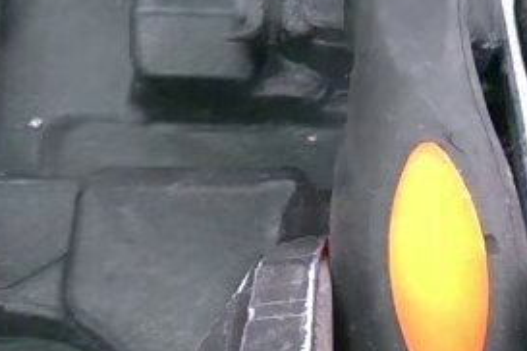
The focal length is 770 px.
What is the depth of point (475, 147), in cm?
9.0
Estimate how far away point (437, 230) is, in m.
0.084
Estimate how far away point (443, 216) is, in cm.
8.5
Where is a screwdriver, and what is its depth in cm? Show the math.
Position in the image: (437, 269)
Edge pixels: (340, 159), (502, 151)
Size in pixels = sqrt((502 - 340)**2 + (159 - 151)**2) = 162 px
Physical size ~ 1.9 cm
Distance from the camera = focal length * physical size / size in pixels = 770 * 1.9 / 162 = 9.0 cm
